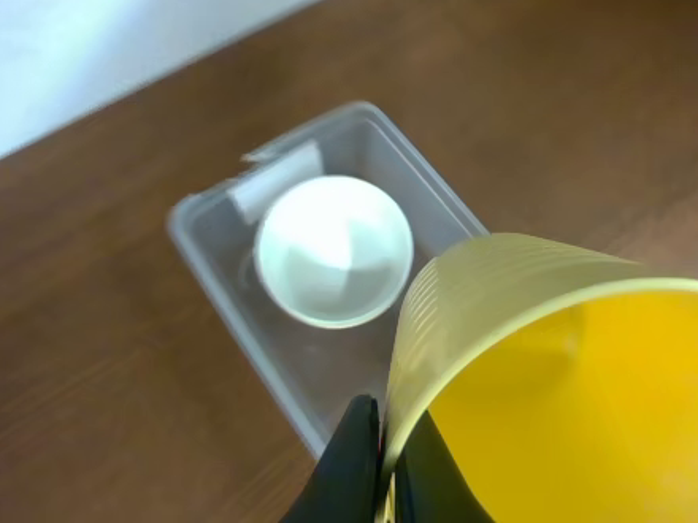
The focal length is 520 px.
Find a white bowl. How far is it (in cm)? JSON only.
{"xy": [335, 248], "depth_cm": 42.4}
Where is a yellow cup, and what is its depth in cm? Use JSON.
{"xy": [638, 398], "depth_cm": 13.3}
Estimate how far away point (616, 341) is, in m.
0.142
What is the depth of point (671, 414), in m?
0.122
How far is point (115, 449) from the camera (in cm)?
40.5
